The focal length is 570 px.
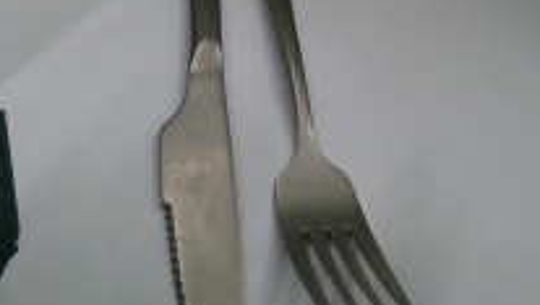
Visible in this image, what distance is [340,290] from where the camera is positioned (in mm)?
148

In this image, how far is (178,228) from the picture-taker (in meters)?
0.152

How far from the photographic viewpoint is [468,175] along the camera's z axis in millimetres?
174

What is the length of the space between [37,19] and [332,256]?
0.433 feet

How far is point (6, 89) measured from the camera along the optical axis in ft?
0.575

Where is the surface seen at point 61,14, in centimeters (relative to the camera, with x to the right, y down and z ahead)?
(-7.6, -5.0, 19.9)

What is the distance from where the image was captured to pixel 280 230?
156 millimetres

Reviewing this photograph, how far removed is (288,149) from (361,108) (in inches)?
1.19

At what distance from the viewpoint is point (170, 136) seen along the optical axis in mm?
169

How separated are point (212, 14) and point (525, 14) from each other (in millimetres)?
124

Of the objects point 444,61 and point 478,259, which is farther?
point 444,61

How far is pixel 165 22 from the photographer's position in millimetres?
201

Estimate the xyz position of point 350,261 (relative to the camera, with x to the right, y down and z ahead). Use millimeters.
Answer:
(21, 28, 153)

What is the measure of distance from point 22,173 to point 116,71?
0.046 m

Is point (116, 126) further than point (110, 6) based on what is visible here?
No

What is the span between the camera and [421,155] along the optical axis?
6.97 inches

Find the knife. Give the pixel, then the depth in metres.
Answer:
[199,160], 0.165 metres

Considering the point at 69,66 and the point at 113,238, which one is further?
the point at 69,66
